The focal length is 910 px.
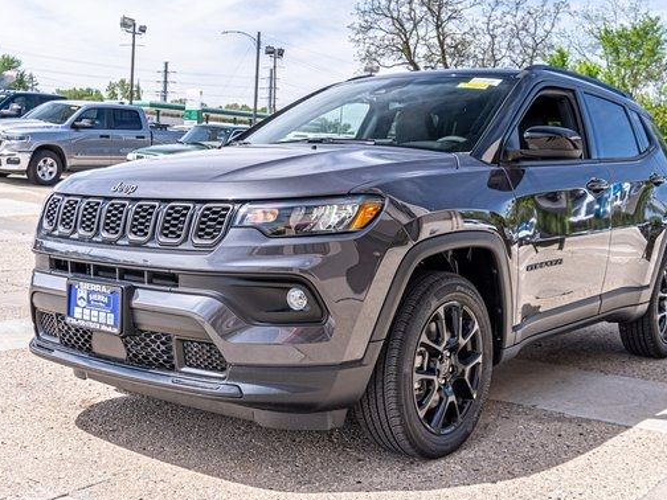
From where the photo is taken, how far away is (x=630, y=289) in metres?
5.35

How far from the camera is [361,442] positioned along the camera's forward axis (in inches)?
158

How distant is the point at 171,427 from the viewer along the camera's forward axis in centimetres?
411

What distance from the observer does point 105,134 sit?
19.9 m

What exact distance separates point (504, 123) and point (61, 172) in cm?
1681

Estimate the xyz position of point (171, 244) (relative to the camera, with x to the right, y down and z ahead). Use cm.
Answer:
(-61, -2, 341)

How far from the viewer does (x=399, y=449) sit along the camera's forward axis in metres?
3.67

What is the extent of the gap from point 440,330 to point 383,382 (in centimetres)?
37

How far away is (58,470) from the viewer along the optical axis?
3.55 meters

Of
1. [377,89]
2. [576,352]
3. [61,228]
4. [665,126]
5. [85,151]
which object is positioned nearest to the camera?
[61,228]

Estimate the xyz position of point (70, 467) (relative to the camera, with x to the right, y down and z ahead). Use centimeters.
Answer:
(-103, 85, 358)

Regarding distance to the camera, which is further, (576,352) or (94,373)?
(576,352)

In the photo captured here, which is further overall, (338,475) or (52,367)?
(52,367)

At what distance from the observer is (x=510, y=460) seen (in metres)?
3.82

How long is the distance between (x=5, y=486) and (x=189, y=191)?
1276mm

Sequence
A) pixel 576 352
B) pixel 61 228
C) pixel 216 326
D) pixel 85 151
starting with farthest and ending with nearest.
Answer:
pixel 85 151 → pixel 576 352 → pixel 61 228 → pixel 216 326

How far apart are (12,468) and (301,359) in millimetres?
1241

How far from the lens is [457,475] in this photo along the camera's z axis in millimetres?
3631

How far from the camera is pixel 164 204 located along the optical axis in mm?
3491

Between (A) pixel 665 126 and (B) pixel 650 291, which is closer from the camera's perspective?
(B) pixel 650 291

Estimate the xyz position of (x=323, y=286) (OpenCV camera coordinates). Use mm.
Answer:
(-35, 131, 3259)

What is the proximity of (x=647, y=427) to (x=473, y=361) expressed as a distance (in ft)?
3.66

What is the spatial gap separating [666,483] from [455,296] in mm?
1121
